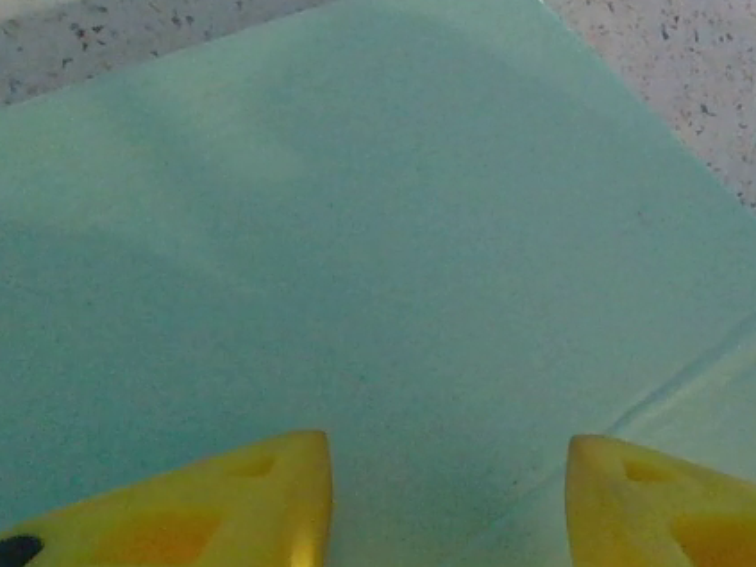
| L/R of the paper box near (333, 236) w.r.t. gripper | Left. |
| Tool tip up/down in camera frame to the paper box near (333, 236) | Up. |
